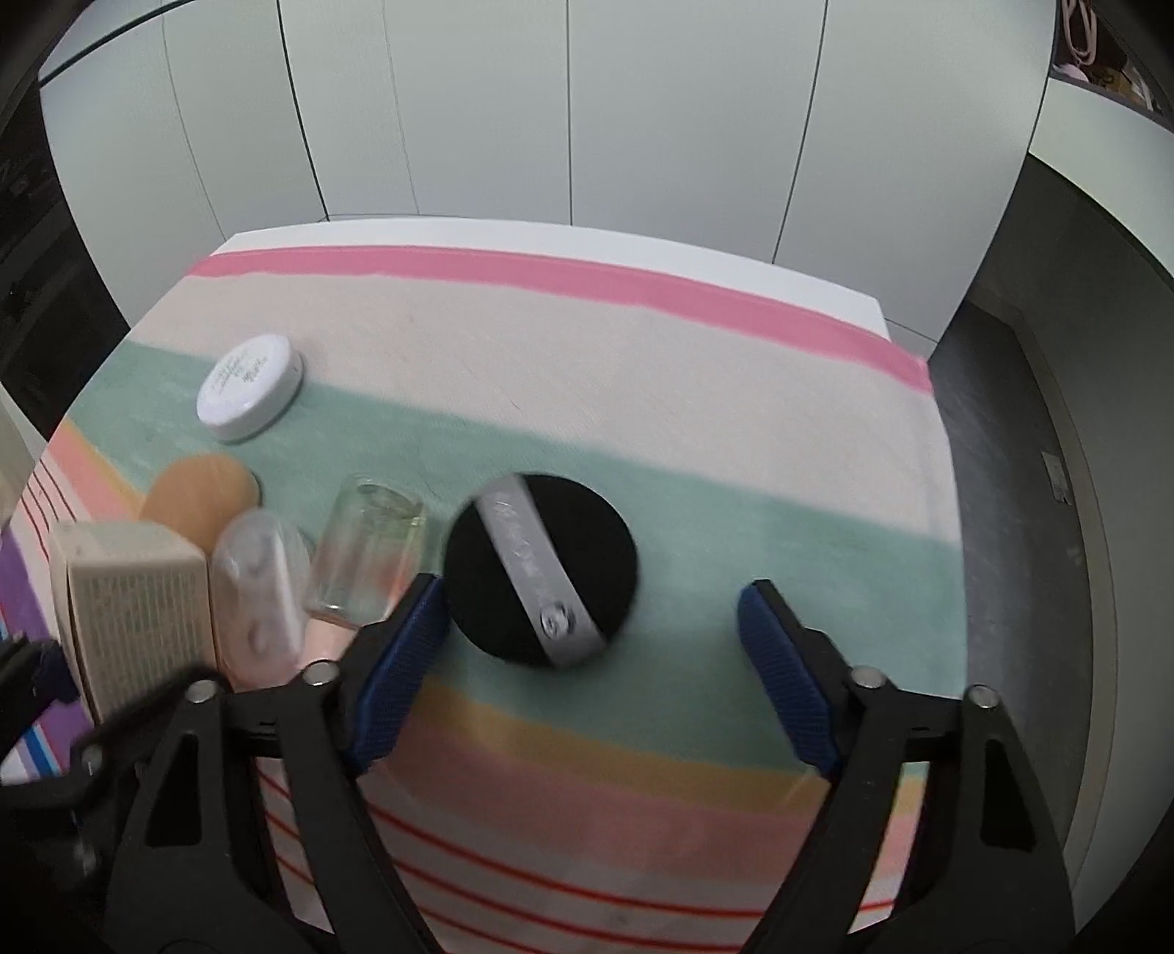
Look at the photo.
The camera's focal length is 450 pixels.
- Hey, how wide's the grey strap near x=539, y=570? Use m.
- 0.013 m.
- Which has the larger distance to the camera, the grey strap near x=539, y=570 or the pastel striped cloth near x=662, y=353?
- The pastel striped cloth.
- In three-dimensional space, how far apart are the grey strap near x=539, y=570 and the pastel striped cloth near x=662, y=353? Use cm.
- 10.7 cm.
